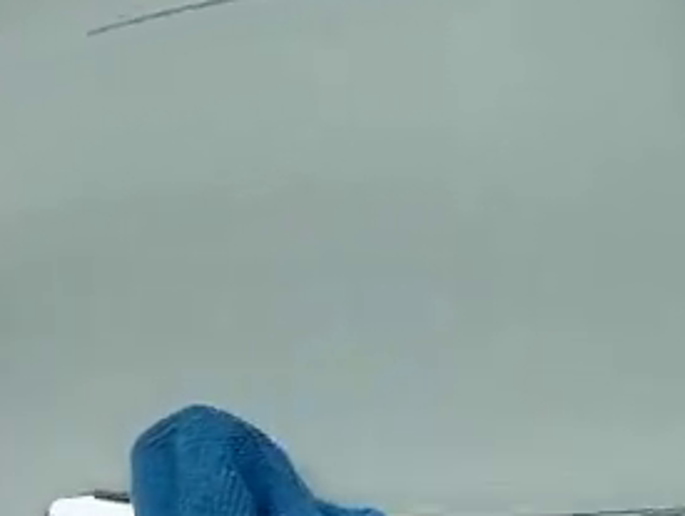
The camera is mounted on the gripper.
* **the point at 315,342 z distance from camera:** 17 centimetres
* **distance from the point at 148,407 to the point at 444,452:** 10 centimetres
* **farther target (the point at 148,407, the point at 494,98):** the point at 494,98
